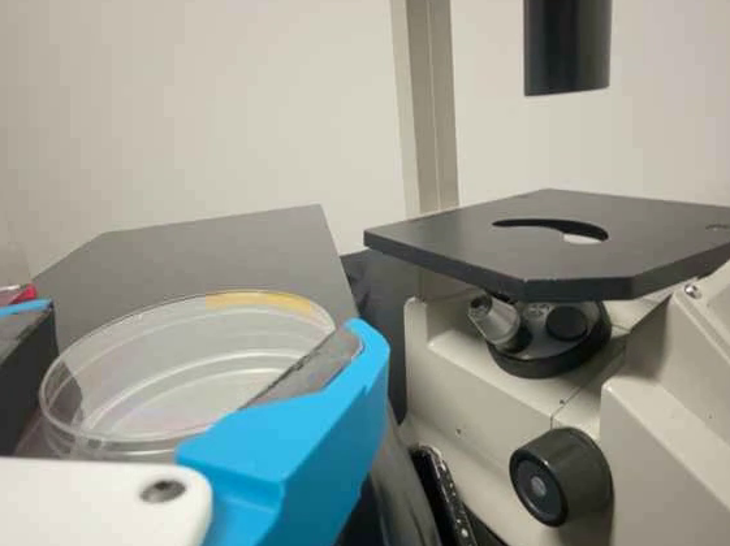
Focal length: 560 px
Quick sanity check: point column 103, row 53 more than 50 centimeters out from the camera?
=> Yes.
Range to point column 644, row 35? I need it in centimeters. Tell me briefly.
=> From the lens, point column 644, row 35 is about 57.3 centimeters away.
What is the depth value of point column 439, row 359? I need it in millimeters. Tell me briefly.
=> The camera is separated from point column 439, row 359 by 385 millimeters.
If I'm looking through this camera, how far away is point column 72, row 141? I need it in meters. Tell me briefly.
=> The depth of point column 72, row 141 is 0.940 meters.
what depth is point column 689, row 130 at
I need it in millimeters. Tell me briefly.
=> Along the camera's viewing axis, point column 689, row 130 is 539 millimeters out.
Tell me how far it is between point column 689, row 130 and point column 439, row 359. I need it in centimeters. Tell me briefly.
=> As the crow flies, point column 689, row 130 to point column 439, row 359 is 35.6 centimeters.
